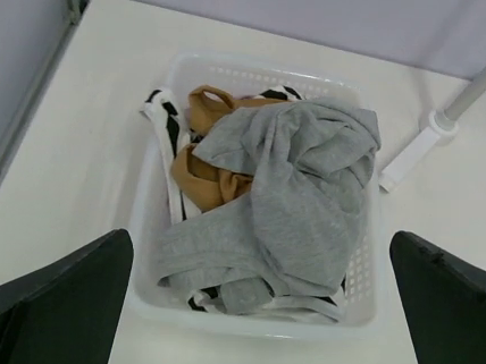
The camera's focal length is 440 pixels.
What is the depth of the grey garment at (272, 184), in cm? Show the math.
Actual size ≈ 18.1 cm
Opposite edges: (253, 277), (289, 104)
Apparent size = √((289 - 253)² + (277 - 104)²) = 177 px
Depth = focal length · actual size / apparent size = 440 · 18.1 / 177 = 45.0 cm
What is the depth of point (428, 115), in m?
0.726
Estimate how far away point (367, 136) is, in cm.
45.3
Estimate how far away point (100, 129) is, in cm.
60.1
